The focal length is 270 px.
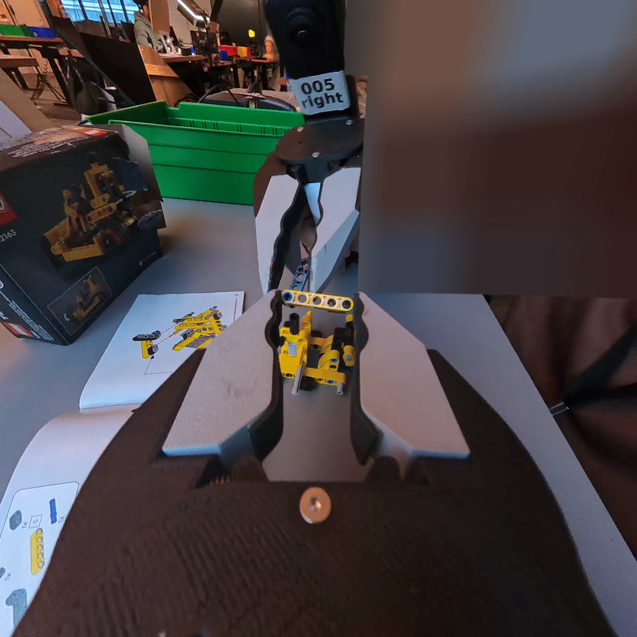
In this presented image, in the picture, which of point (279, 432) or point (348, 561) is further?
point (279, 432)

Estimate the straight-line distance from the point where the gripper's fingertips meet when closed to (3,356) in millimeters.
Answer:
252

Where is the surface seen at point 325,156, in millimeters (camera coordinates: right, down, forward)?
(5, -117, 193)

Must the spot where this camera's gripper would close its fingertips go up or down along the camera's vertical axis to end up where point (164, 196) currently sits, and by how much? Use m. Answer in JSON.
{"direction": "up", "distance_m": 0.185}

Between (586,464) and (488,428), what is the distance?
0.207m

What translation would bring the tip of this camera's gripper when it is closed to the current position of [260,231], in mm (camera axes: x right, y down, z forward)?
(-39, -43, 27)

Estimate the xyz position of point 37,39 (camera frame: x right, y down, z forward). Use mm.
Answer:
(-3291, -3264, 3128)

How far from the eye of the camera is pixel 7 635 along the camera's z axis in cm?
10.6

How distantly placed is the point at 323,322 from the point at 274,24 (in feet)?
0.664

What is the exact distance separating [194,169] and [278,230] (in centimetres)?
31.7

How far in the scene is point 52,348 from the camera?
214 millimetres

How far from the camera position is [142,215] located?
0.274 meters

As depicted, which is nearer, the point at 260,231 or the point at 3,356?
the point at 260,231

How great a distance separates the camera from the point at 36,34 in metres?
3.344

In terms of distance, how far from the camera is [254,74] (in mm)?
4733

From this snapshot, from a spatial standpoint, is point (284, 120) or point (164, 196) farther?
point (284, 120)

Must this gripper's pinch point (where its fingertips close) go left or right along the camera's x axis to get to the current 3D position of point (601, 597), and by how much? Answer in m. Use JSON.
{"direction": "right", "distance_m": 0.138}

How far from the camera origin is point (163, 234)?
352 mm

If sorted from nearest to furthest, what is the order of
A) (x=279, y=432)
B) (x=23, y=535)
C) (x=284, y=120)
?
(x=279, y=432) → (x=23, y=535) → (x=284, y=120)

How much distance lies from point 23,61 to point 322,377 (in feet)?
13.942

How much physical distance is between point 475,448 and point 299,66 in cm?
23.3

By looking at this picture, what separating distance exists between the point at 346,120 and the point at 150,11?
136.50 inches

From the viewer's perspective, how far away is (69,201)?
0.199 m

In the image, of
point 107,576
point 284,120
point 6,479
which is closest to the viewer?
point 107,576

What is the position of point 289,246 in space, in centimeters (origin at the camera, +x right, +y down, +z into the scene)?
(-2.1, -5.2, 19.0)

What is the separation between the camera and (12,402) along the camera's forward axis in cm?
18.1

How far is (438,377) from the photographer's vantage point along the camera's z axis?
0.268 ft
